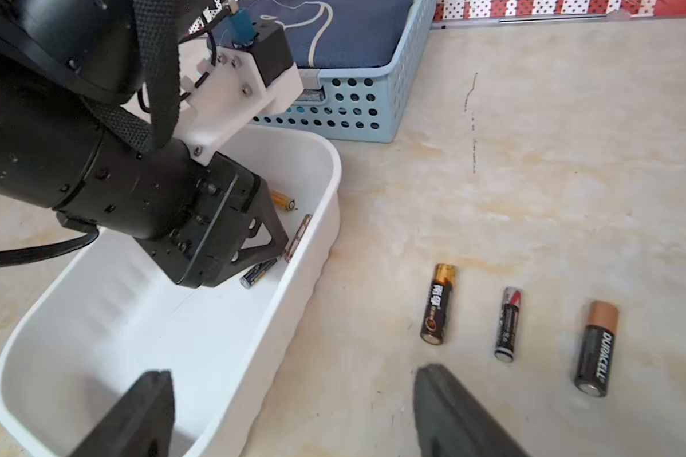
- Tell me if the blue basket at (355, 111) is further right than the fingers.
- Yes
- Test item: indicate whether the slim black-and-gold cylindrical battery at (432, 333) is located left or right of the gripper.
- Right
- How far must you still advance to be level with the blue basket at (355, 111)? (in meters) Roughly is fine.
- 0.29 meters
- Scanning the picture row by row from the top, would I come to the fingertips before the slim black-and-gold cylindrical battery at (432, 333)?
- No
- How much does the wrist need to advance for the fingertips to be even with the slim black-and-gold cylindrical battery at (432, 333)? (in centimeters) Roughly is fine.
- 11 centimeters
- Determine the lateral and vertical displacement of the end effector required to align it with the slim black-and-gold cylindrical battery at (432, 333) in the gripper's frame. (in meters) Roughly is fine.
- Right 0.09 meters, down 0.10 meters
